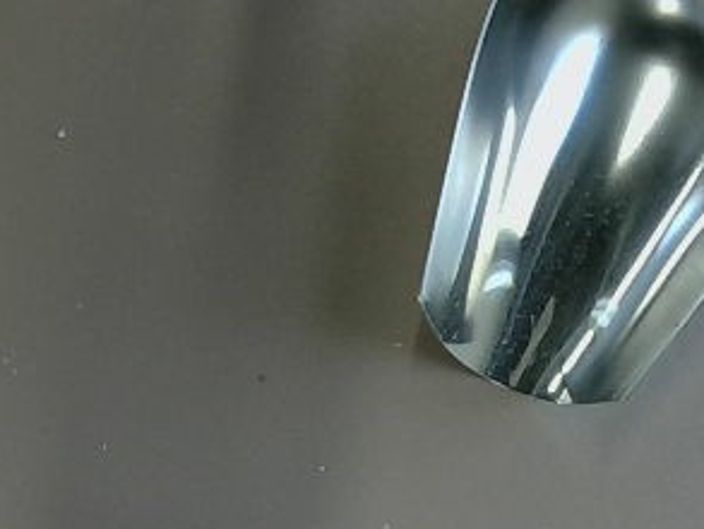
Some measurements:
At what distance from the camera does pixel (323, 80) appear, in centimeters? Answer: Around 34.8 cm.
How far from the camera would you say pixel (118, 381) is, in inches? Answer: Around 13.7 in.
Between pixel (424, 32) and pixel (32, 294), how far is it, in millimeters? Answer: Around 143 mm.
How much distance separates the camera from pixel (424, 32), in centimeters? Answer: Around 34.6 cm.
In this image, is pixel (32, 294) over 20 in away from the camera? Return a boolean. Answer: False
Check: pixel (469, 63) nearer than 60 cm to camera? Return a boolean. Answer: True
